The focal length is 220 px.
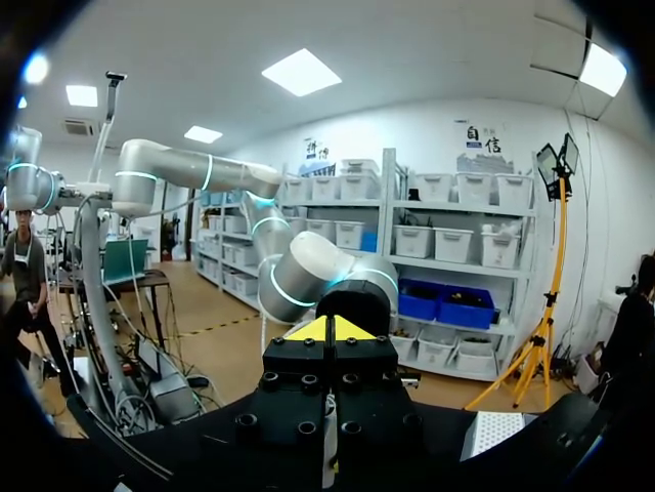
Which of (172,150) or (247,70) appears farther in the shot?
(247,70)

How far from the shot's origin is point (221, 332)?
6.089 feet

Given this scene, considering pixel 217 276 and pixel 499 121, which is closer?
pixel 499 121

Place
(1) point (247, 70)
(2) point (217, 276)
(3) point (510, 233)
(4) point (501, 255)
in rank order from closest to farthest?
(3) point (510, 233), (4) point (501, 255), (1) point (247, 70), (2) point (217, 276)

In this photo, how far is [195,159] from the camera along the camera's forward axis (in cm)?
43.6

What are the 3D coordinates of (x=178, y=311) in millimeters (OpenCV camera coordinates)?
(-1891, 883, 2069)

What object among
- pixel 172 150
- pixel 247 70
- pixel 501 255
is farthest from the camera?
pixel 247 70

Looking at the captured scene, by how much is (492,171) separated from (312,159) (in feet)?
7.020

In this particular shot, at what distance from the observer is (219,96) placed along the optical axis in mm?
2029

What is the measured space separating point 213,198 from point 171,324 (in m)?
2.183

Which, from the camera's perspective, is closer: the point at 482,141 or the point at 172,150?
the point at 172,150

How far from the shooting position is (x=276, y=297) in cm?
34.9

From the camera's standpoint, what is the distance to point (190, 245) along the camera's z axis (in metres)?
4.714

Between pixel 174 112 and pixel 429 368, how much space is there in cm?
433.5

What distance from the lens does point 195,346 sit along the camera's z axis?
1490 mm

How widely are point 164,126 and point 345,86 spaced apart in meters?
3.145

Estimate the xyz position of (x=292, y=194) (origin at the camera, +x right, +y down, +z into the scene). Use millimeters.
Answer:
(-409, -467, 2176)

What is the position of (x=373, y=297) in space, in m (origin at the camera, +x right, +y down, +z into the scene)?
(0.035, 0.049, 0.176)

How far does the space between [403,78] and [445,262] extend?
1748 millimetres

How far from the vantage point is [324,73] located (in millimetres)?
1628

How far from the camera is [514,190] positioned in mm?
1053

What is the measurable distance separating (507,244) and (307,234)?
1.383 meters

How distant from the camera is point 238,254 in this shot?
2.739m
